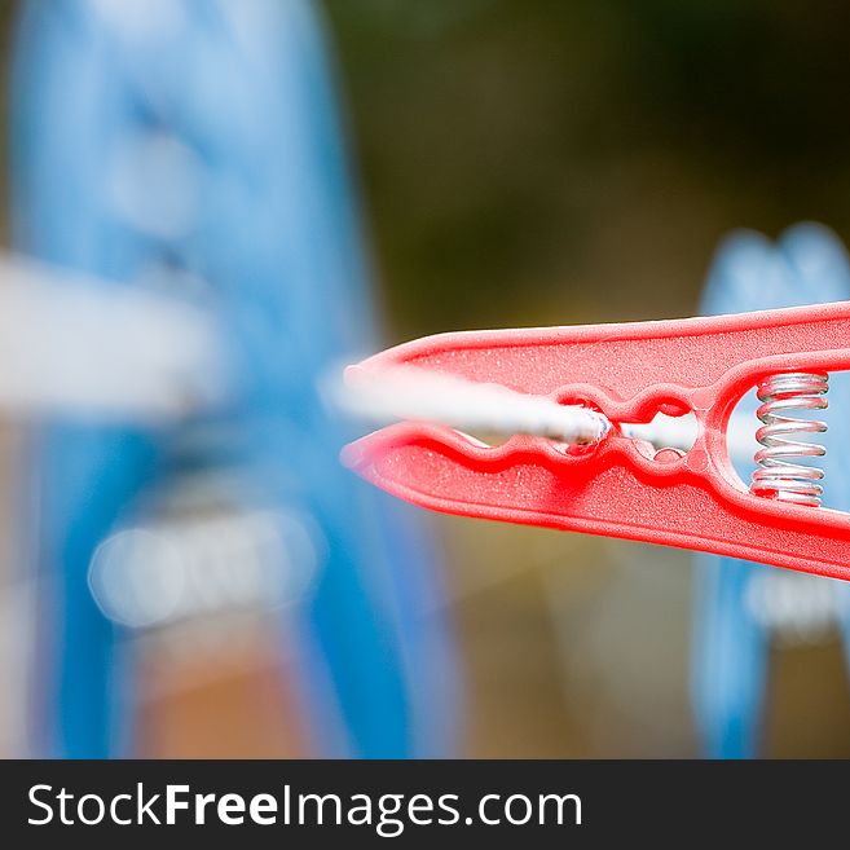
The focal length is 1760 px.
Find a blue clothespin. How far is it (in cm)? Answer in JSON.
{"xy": [848, 488], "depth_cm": 25.0}
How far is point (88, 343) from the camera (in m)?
0.217
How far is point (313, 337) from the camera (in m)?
0.229
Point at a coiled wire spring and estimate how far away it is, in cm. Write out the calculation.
Position in the image: (783, 441)
Endpoints: (787, 501), (793, 371)
Span in the image = √((793 − 787)² + (501 − 371)²) = 130 px
Actual span ≈ 1.0 cm
Distance = focal length × actual span / span in the image = 1760 × 1.0 / 130 = 13.5 cm
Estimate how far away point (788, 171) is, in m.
0.259
